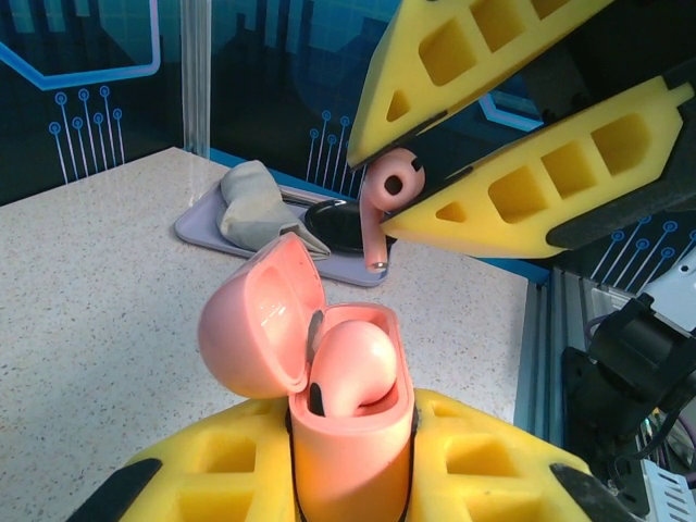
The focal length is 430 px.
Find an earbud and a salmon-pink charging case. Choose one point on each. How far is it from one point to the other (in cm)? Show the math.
Earbud: pixel (353, 369), depth ≈ 6.9 cm
Salmon-pink charging case: pixel (351, 459), depth ≈ 6.3 cm
Gap in the image plane ≈ 1.2 cm
Depth gap = 6.9 - 6.3 = 0.6 cm
Distance = sqrt(gap in the image plane^2 + depth gap^2) = sqrt(1.2^2 + 0.6^2) = 1.3 cm
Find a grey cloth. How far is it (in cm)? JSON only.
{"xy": [257, 216], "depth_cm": 62.1}
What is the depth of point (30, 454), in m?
0.32
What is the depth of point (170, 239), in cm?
58.2
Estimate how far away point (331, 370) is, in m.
0.07
